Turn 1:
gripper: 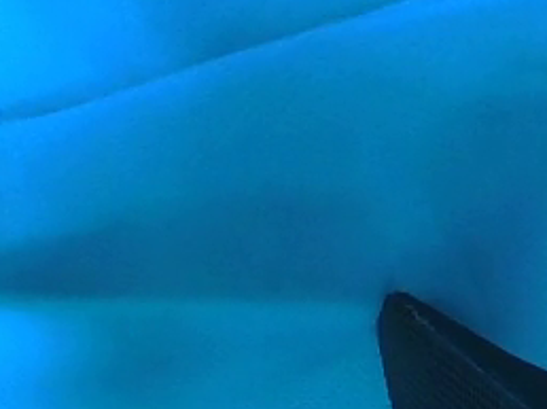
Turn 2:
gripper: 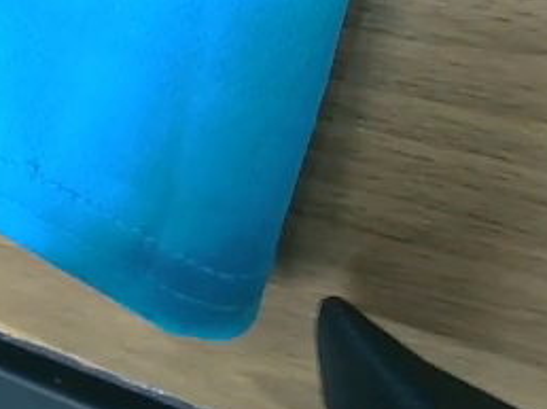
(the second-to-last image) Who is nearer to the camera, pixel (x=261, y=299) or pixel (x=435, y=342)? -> It's pixel (x=435, y=342).
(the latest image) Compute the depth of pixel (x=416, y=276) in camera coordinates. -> About 14.7 centimeters.
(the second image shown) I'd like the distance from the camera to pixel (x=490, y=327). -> Estimated at 14.8 centimeters.
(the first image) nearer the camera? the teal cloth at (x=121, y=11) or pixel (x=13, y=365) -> The teal cloth at (x=121, y=11) is in front.
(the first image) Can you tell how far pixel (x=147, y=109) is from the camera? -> Around 14.6 centimeters.
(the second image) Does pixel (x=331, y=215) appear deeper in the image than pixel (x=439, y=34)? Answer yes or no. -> Yes.
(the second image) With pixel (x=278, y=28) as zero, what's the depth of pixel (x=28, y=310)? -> Pixel (x=28, y=310) is 7.5 centimeters farther back.
